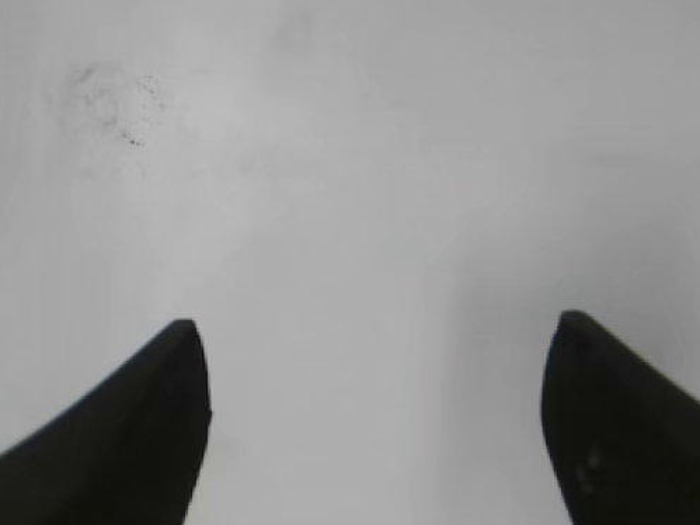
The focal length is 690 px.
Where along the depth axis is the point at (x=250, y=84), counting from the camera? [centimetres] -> Maybe 36.7 cm.
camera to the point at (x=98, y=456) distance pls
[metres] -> I'd estimate 0.081 m.
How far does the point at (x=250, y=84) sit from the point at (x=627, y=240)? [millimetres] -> approx 218 mm
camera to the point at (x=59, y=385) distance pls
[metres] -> Maybe 0.378 m.
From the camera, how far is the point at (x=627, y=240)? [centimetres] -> It's roughly 36.0 cm from the lens.
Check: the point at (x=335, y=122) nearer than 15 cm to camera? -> nope
